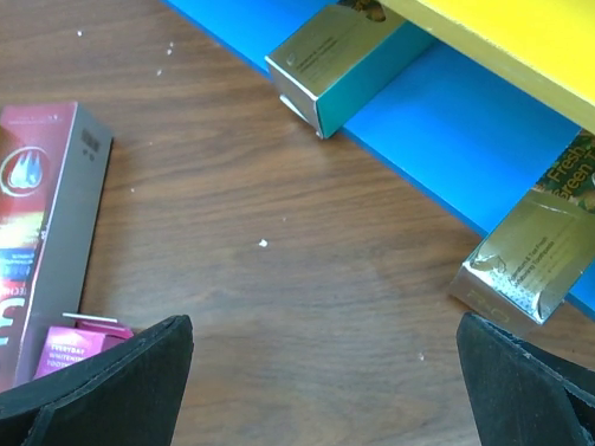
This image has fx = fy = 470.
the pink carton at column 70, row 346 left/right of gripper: Left
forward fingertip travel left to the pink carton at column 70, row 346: 5.3 centimeters
